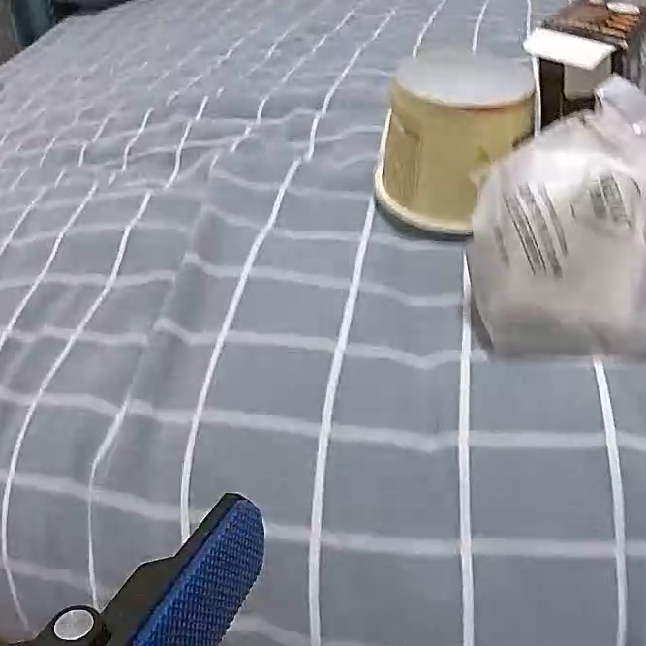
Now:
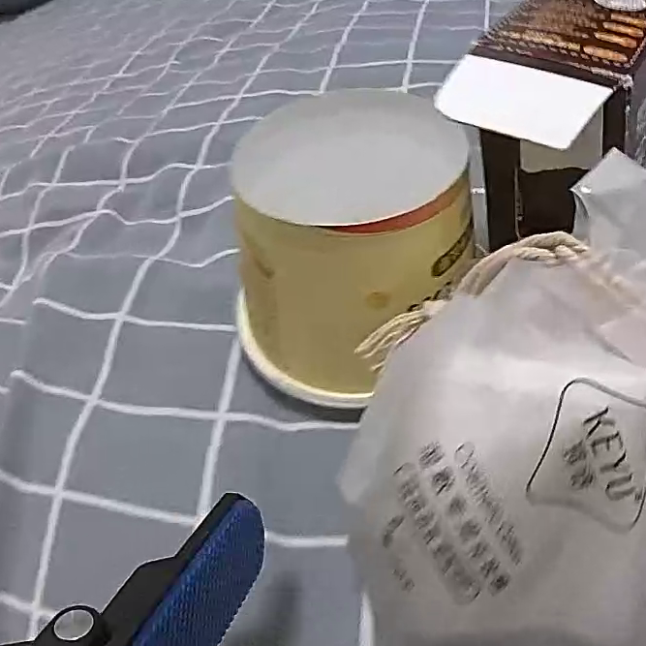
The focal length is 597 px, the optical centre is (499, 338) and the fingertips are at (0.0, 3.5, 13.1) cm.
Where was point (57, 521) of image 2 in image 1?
[243, 292]
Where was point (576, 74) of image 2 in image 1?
[596, 39]
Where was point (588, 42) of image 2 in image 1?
[603, 26]
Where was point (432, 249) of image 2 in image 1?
[513, 129]
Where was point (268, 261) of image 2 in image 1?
[417, 127]
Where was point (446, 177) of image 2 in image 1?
[522, 91]
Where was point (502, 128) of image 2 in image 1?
[554, 57]
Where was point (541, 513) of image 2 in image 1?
[579, 227]
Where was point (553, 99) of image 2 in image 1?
[583, 47]
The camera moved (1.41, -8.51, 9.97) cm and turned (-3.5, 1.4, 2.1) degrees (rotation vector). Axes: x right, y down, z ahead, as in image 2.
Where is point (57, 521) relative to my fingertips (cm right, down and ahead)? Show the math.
Match in image 1: (243, 292)
Lens distortion: too large to triangulate
Estimated depth ≈ 13.3 cm
Right of the camera ≈ -12.9 cm
Down from the camera ≈ 5.4 cm
Offset = (right, down, depth) - fingertips = (-12.9, 5.4, 13.3) - (0.0, 3.5, 13.1) = (-12.9, 1.9, 0.2) cm
Between the fingers? no
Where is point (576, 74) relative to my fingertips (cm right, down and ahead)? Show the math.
Match in image 1: (596, 39)
Lens distortion: too large to triangulate
Estimated depth ≈ 13.2 cm
Right of the camera ≈ 1.9 cm
Down from the camera ≈ -6.3 cm
Offset = (right, down, depth) - fingertips = (1.9, -6.3, 13.2) - (0.0, 3.5, 13.1) = (1.9, -9.8, 0.1) cm
Between the fingers? no
